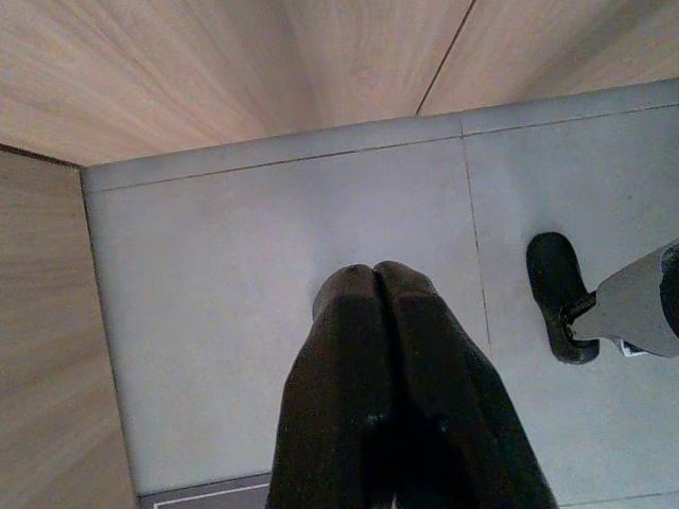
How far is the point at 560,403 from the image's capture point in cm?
65.0

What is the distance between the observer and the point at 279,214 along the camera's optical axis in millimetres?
656

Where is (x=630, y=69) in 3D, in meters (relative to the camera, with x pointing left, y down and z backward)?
(-0.362, -0.232, -0.537)

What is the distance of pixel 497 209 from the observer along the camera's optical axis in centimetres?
64.7

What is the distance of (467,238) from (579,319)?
0.191 metres

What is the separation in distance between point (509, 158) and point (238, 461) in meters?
0.630

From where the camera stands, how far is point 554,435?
2.169 ft

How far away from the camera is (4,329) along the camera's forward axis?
0.472 m

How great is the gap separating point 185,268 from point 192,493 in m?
0.353

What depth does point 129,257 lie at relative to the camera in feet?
2.193

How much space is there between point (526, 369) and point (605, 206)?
0.890 ft

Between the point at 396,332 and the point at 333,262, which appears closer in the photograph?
the point at 396,332

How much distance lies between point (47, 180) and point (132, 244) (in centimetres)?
14.4

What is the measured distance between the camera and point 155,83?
0.371 metres

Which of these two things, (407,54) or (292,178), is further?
(292,178)

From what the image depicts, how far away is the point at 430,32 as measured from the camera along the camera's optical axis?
35.0 centimetres

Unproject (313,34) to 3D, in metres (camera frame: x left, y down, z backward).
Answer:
(0.023, -0.167, -0.327)

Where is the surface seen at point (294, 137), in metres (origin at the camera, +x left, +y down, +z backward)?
(0.074, -0.176, -0.653)

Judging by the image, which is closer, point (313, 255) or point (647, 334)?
point (647, 334)

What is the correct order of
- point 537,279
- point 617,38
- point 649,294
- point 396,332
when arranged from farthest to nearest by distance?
point 537,279
point 617,38
point 649,294
point 396,332

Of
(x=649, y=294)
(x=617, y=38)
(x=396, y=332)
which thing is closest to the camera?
(x=396, y=332)

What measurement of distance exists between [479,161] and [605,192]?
193mm

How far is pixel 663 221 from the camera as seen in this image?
0.633 meters
